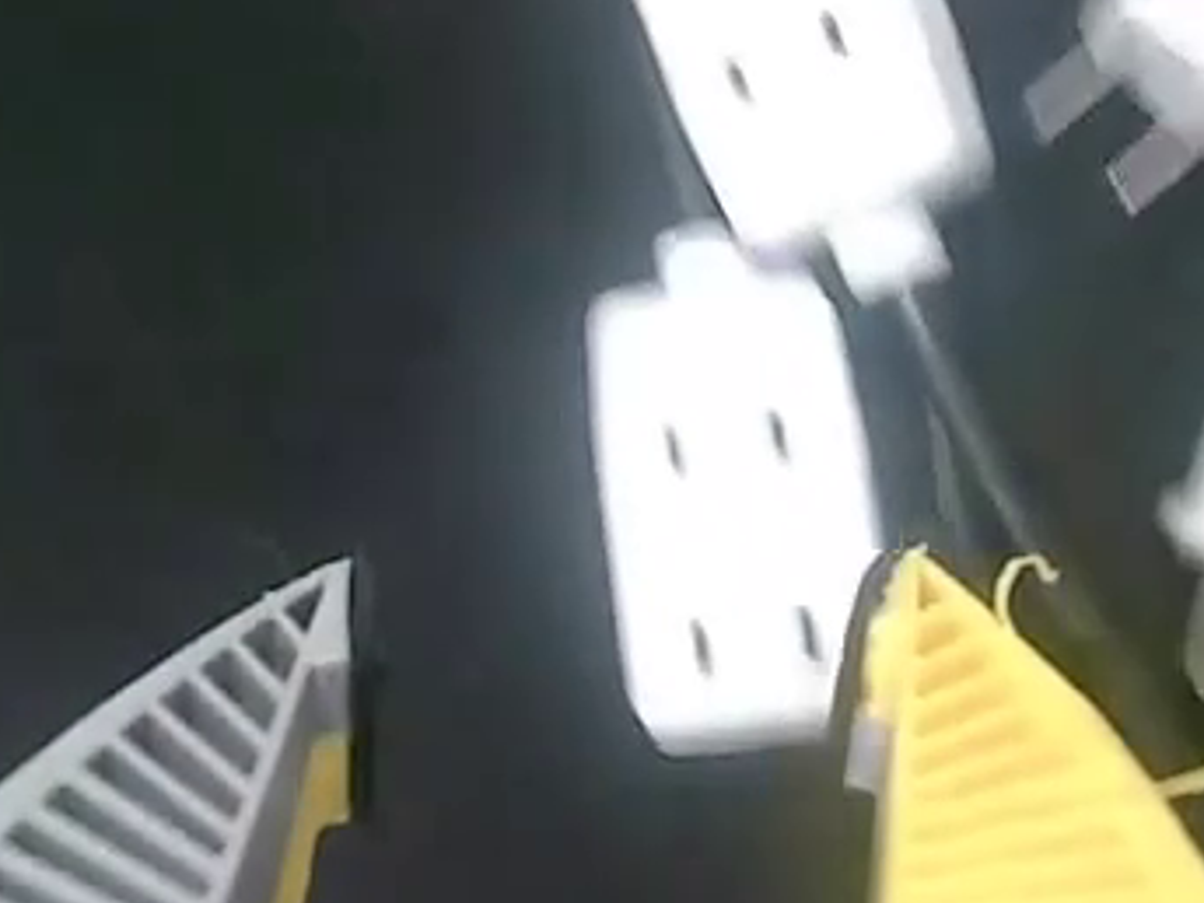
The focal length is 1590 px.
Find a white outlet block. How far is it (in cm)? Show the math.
Location: (729, 442)
Endpoints: (706, 233), (767, 744)
Size in the image = √((767 − 706)² + (744 − 233)²) = 515 px
Physical size ≈ 5.9 cm
Distance = focal length × physical size / size in the image = 1590 × 5.9 / 515 = 18.2 cm
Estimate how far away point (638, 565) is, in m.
0.18
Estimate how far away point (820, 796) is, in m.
0.19
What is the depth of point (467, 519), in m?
0.20
